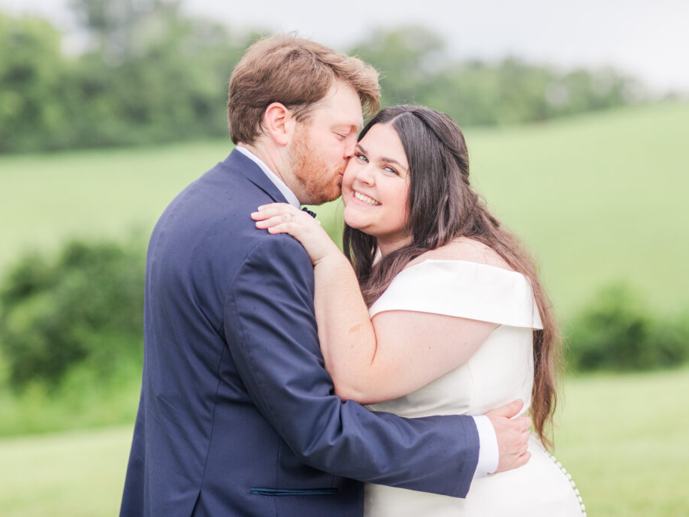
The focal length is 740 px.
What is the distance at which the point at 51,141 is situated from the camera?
36.4 meters

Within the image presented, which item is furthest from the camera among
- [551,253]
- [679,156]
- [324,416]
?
[679,156]

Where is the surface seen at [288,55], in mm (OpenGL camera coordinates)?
(-208, 752, -2736)

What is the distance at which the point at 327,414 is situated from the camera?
2.35m

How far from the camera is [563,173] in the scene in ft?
106

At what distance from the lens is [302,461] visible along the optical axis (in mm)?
2409

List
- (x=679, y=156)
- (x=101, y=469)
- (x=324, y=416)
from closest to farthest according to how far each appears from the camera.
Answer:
1. (x=324, y=416)
2. (x=101, y=469)
3. (x=679, y=156)

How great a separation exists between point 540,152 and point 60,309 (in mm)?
26538

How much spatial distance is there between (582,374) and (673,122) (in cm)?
2608

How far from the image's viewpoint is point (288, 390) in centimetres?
230

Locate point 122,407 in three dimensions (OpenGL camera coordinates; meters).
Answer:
(-4.10, -2.75, -13.60)

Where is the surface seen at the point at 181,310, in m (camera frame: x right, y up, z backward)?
(-0.54, -0.17, -2.43)

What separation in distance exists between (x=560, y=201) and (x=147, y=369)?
2763 cm

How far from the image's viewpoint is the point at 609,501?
582cm

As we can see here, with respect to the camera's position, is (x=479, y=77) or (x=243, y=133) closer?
(x=243, y=133)

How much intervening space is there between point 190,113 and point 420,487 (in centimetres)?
3858

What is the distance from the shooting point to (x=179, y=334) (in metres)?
2.45

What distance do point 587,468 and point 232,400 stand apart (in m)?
5.29

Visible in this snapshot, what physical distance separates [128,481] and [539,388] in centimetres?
179

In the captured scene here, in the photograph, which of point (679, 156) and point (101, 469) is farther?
point (679, 156)

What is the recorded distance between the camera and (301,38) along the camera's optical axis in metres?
2.85

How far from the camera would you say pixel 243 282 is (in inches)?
90.8

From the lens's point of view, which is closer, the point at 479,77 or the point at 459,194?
the point at 459,194
